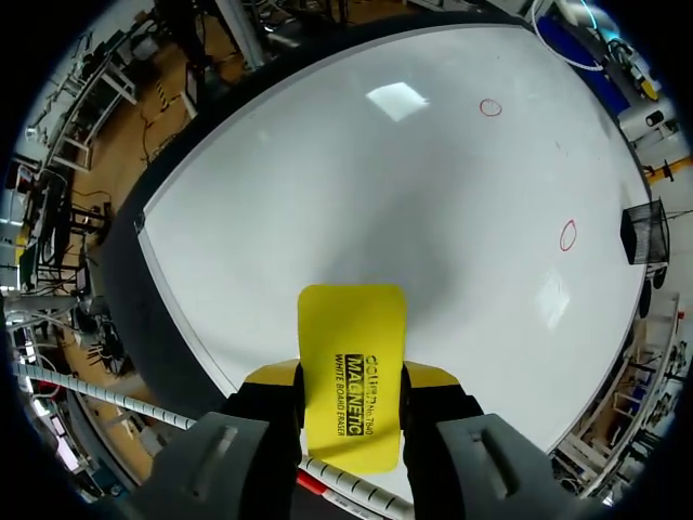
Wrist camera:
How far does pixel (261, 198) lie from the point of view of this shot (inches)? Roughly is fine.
7 inches.
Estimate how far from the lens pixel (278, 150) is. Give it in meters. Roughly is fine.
0.17 meters.
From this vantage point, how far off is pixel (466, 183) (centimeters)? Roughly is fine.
16 centimeters.
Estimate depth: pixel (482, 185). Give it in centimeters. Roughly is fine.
16 centimeters.
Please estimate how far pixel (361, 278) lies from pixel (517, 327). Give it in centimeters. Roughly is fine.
15 centimeters.
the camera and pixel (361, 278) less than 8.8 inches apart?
Yes.
